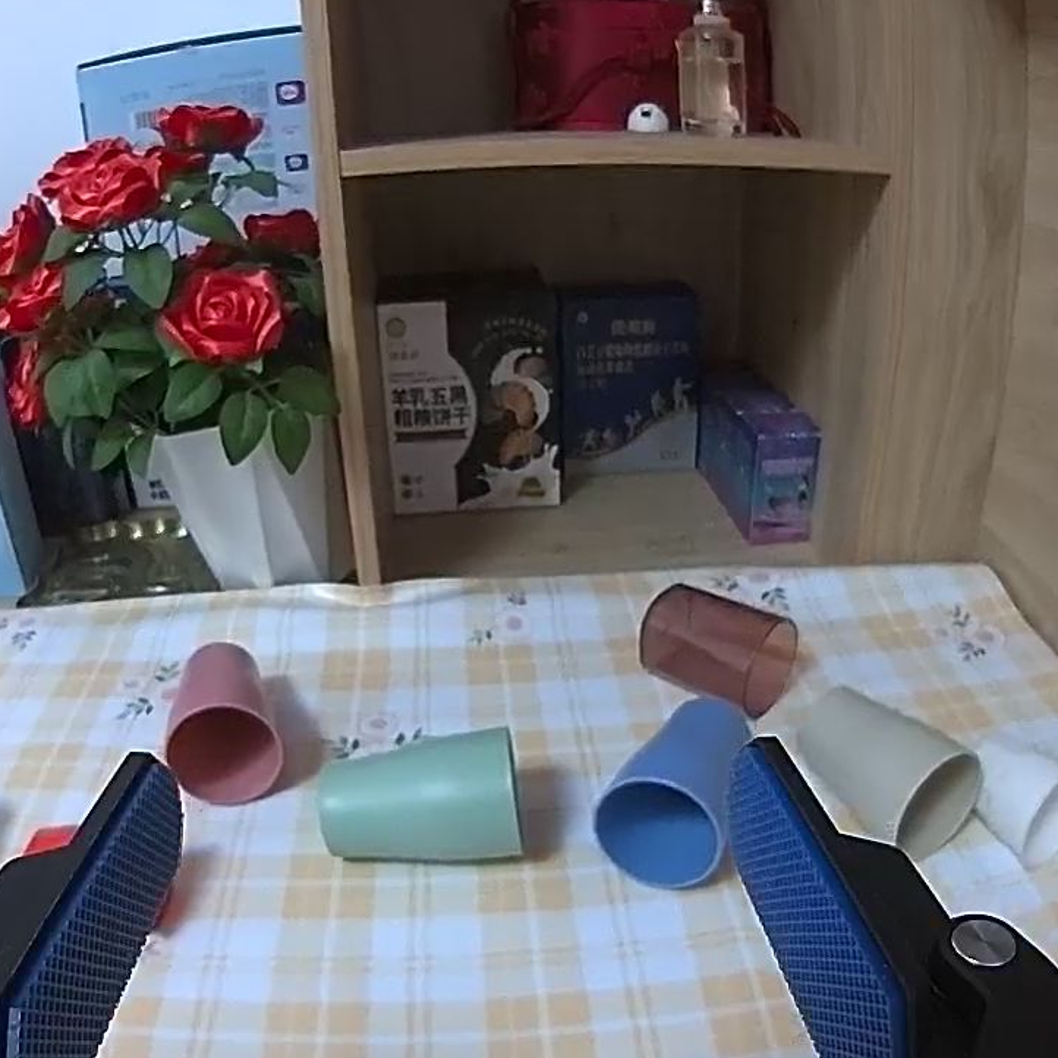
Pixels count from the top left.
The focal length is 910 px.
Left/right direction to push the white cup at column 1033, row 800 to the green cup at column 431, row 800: left.
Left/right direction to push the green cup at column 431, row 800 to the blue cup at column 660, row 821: right.
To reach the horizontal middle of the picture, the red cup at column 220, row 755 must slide right.
